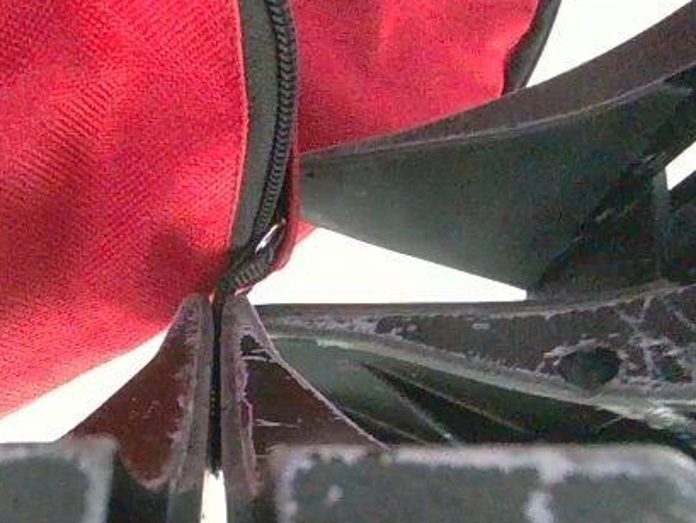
- what depth is point [467, 346] at
Give it in centimeters.
= 13.6
- Say which is nearer to the lens: point [409, 334] or point [545, 476].
= point [545, 476]
- Point [218, 288] is how far from the camera in centimeters?
= 15.0
